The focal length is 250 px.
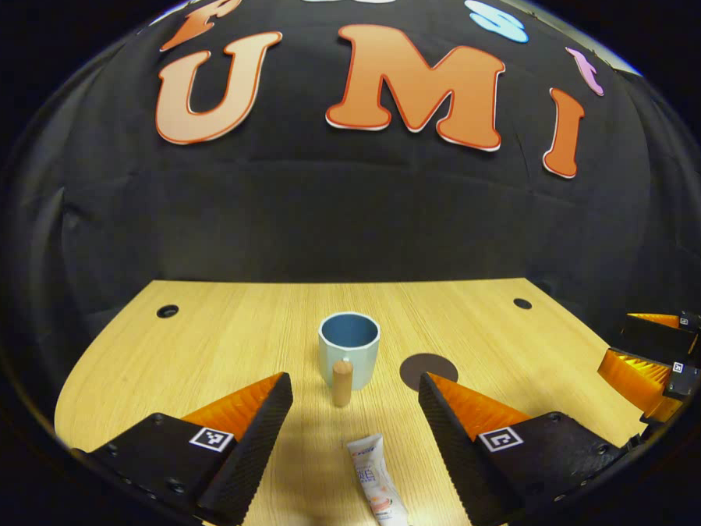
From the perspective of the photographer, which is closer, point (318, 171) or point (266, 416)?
point (266, 416)

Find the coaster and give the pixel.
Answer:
(419, 363)

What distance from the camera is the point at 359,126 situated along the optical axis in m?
0.460

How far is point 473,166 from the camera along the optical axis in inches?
19.92

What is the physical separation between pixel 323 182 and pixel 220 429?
21.18 inches

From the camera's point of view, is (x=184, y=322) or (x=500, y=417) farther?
(x=184, y=322)

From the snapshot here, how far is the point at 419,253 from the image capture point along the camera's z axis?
61.7 centimetres

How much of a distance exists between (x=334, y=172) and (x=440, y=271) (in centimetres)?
39.7

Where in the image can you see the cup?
(352, 353)

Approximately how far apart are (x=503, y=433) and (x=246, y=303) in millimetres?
522

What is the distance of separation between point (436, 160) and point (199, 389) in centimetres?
66.7

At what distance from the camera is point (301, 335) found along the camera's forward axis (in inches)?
16.21

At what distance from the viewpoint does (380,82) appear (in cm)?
40.3

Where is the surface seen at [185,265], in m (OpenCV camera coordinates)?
(-0.461, 0.005, 0.590)

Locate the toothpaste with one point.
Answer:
(378, 483)

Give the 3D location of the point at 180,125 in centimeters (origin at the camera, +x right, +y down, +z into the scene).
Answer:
(-41.2, -38.6, 41.0)

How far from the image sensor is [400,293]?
0.567 m

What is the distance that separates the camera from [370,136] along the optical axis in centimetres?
48.2

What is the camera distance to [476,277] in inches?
25.82

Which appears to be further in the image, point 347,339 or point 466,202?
point 466,202

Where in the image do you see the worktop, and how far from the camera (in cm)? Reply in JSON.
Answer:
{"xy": [203, 350], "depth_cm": 33.9}
